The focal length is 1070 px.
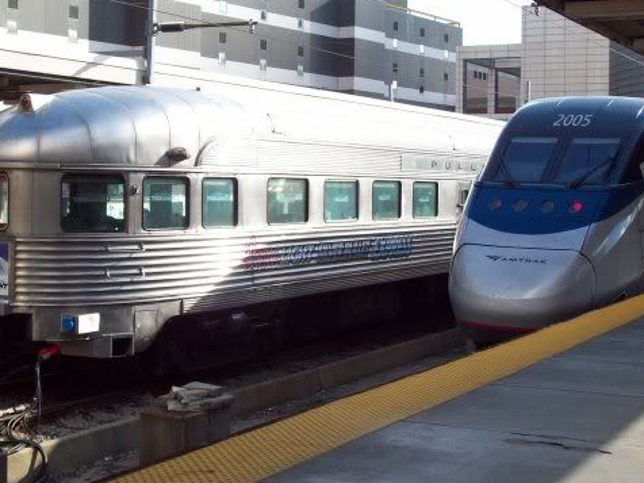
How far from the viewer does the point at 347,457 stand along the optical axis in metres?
5.42

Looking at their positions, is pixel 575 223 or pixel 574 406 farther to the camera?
pixel 575 223

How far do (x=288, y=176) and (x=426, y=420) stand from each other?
6.49 metres

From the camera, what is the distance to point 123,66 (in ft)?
50.0

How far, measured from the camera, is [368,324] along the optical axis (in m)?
16.1

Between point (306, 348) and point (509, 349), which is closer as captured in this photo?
point (509, 349)

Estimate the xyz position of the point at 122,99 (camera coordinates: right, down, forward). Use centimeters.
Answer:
(-202, -143, 1073)

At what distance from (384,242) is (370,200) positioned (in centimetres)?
77

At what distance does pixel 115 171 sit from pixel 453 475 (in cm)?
613

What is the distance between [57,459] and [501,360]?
3.76 metres

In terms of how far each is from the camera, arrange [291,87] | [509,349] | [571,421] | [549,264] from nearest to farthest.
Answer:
1. [571,421]
2. [509,349]
3. [549,264]
4. [291,87]

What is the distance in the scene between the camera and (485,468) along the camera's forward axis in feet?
17.2

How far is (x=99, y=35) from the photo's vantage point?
56726 millimetres

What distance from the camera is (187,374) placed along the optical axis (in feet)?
39.4

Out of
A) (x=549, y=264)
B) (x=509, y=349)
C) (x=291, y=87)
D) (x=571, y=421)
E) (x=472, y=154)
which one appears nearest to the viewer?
(x=571, y=421)

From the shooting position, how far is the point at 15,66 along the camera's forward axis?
13.5 metres

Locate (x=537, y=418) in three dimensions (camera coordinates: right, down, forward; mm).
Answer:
(1244, 1021, 6239)

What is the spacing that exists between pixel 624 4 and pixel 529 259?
17.1 ft

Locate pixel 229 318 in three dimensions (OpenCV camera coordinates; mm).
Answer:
(-1033, 859, 11928)

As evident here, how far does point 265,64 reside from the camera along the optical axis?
66082mm

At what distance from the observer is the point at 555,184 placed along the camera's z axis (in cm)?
1135

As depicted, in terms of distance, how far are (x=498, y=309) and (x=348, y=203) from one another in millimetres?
3908

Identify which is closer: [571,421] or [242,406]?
[571,421]
